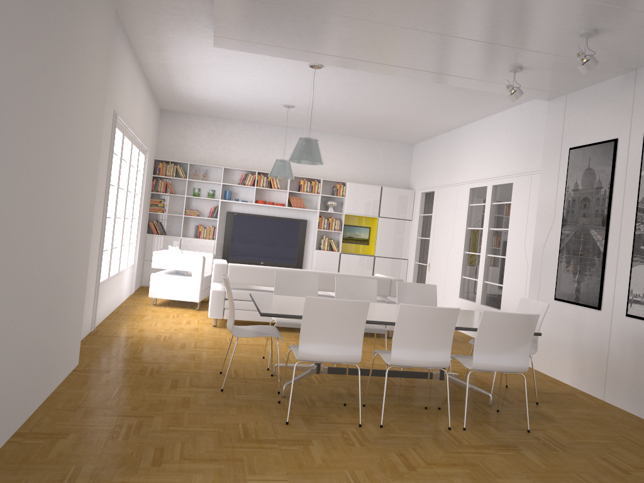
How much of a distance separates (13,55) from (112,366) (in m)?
3.10

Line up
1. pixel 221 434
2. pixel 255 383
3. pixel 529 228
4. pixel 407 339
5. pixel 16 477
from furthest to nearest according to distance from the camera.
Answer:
1. pixel 529 228
2. pixel 255 383
3. pixel 407 339
4. pixel 221 434
5. pixel 16 477

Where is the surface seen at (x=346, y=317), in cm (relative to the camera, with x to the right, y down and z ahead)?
(18, 63, 401)

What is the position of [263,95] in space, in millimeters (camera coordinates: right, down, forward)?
(-942, -2179, 9029)

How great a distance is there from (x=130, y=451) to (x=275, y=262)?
325 inches

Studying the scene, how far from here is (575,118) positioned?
6454 mm

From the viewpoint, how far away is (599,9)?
4.33 m

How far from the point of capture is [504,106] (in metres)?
8.21

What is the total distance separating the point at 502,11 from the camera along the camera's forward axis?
4530mm

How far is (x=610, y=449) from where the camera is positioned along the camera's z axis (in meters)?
4.14

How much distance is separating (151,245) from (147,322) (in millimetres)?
3829

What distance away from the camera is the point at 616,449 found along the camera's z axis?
414cm

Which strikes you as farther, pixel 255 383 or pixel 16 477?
pixel 255 383

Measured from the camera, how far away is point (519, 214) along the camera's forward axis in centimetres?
772

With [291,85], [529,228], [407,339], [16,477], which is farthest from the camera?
[291,85]

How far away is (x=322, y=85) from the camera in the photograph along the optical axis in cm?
808

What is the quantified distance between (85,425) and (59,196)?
1518 mm

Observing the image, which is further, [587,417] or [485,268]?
[485,268]

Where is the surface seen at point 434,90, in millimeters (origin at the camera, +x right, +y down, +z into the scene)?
(1553, -1931, 7714)

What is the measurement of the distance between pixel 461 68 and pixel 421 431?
3901 mm

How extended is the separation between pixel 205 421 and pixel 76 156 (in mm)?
2143

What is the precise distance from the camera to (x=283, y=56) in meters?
6.31

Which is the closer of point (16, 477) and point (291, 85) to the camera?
point (16, 477)
